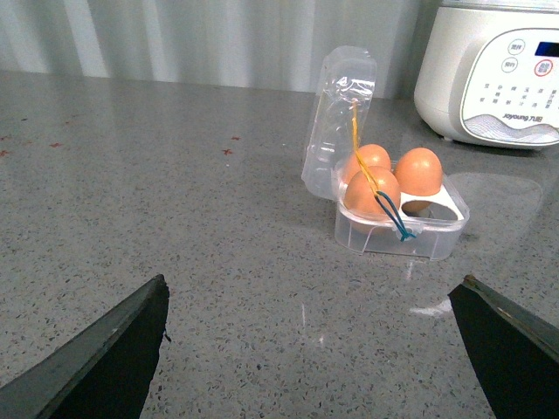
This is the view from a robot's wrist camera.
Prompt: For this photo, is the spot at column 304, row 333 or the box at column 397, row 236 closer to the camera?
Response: spot at column 304, row 333

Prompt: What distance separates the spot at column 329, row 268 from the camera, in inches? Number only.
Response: 10.0

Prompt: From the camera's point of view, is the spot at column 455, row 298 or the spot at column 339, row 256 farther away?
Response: spot at column 339, row 256

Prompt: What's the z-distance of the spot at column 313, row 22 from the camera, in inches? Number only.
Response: 26.0

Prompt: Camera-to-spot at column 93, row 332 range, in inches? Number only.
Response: 2.9

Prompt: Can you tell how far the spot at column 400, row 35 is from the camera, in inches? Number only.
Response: 26.0

